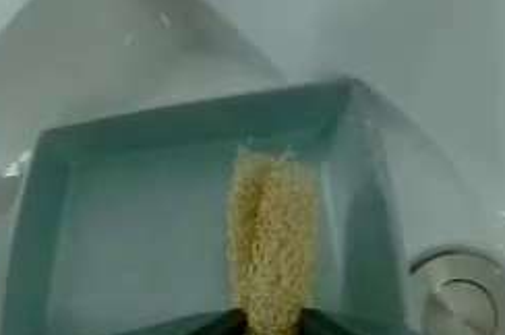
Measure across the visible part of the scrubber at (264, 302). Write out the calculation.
Actual span ≈ 2.5 cm
Endpoints: (234, 302), (309, 302)
Span in the image = 309 − 234 = 75 px
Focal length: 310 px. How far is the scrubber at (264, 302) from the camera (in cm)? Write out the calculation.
Depth = focal length × actual span ÷ span in the image = 310 × 2.5 ÷ 75 = 10.3 cm
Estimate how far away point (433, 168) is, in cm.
14.7
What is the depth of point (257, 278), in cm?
9.8
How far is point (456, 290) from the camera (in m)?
0.131
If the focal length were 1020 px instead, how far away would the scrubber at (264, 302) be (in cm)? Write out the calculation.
Depth = focal length × actual span ÷ span in the image = 1020 × 2.5 ÷ 75 = 34.0 cm
